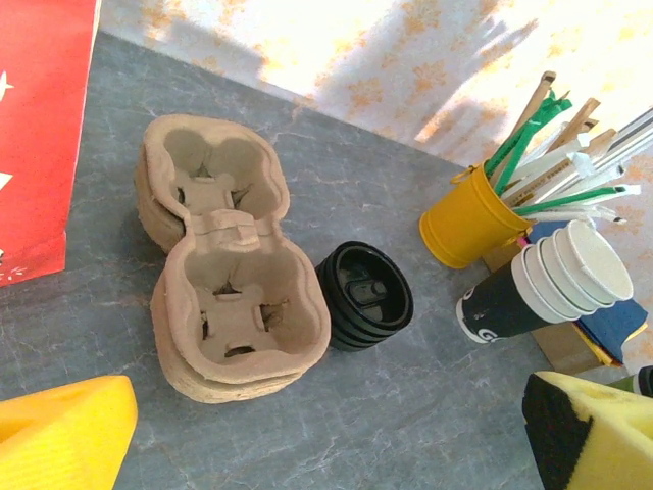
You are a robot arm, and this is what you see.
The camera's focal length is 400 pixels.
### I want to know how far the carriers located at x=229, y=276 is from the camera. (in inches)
Roughly 11.4 in

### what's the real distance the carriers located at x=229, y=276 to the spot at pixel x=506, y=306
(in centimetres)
Roughly 29.7 cm

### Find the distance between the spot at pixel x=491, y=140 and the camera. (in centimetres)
Roughly 70.2 cm

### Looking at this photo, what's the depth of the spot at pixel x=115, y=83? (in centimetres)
Roughly 40.4 cm

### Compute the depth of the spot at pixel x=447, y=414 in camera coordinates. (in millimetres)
Roughly 400 mm

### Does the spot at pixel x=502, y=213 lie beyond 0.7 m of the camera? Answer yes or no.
No

